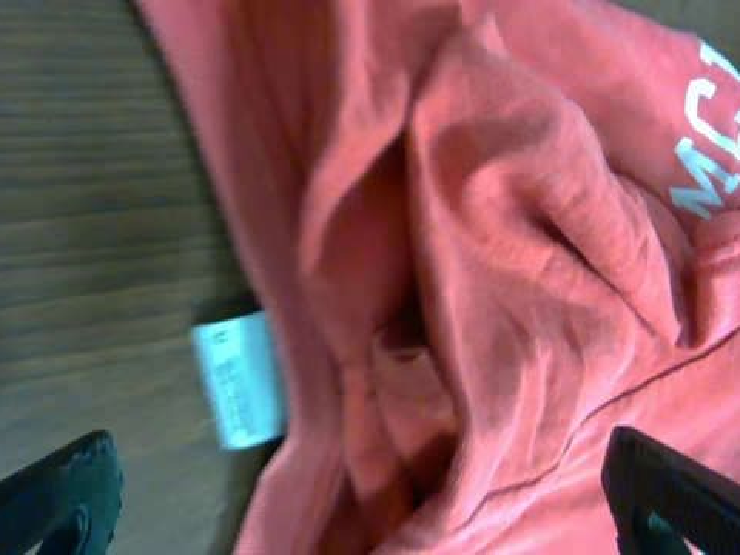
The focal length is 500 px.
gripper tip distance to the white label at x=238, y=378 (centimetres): 5
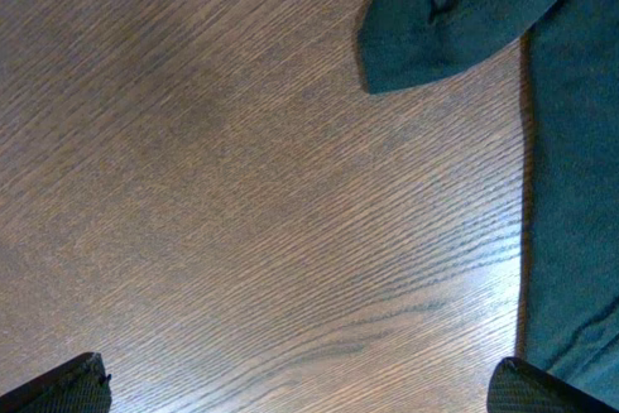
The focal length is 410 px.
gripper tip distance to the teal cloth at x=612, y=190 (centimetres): 19
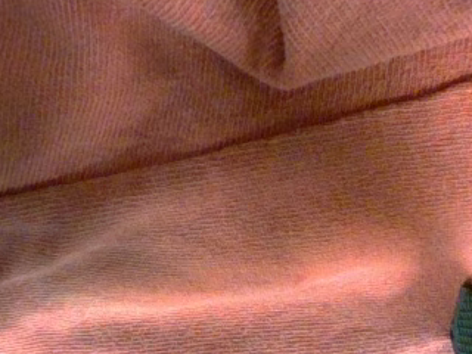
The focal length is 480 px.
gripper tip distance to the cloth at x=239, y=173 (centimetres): 3
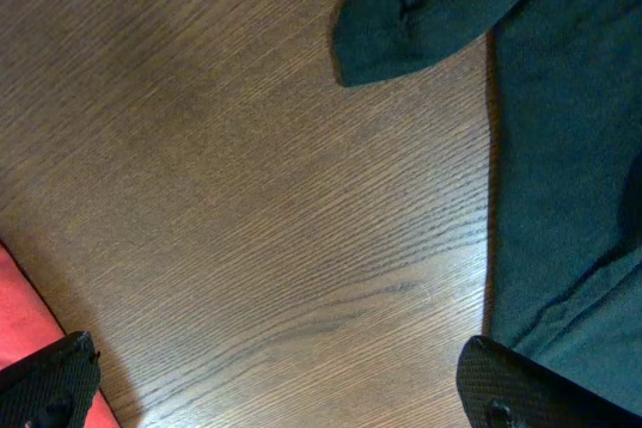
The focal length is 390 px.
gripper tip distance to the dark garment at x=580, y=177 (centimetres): 19
